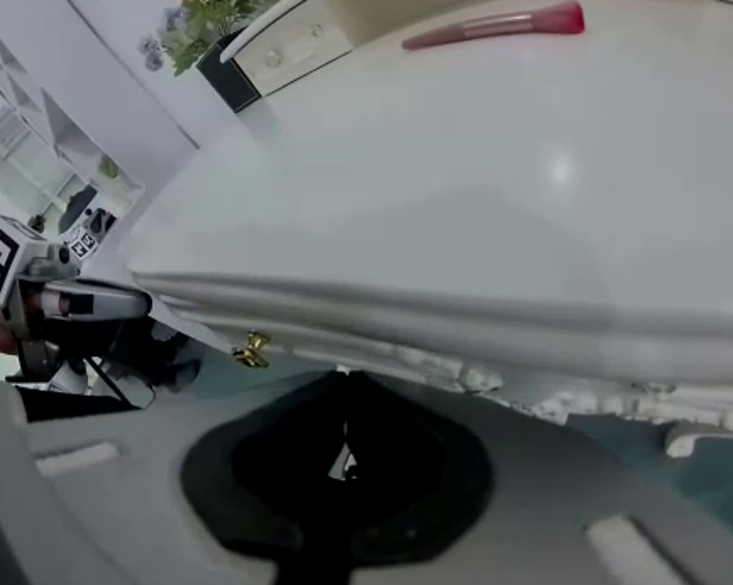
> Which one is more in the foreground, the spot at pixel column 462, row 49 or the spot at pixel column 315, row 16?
the spot at pixel column 462, row 49
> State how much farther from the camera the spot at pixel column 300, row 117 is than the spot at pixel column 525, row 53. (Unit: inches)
about 3.4 in
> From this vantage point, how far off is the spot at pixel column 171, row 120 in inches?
about 24.4 in
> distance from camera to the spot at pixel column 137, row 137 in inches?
about 21.6 in
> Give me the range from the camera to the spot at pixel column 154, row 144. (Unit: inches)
about 23.8 in
